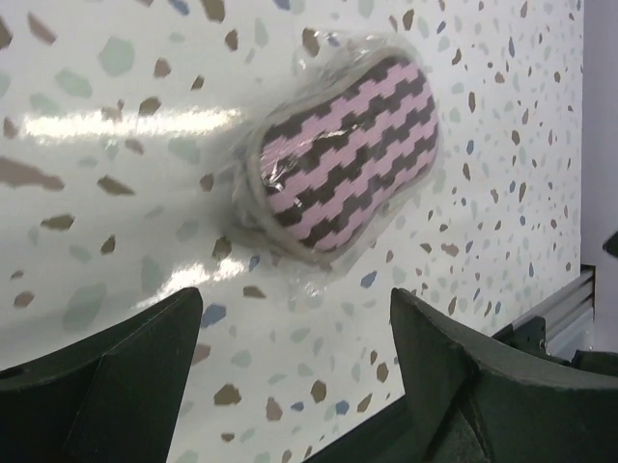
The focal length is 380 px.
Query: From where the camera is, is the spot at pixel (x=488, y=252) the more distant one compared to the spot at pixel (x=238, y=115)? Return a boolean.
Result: True
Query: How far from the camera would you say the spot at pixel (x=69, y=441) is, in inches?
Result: It's roughly 2.7 inches from the lens.
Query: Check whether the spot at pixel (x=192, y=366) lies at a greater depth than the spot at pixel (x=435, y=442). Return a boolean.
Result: True
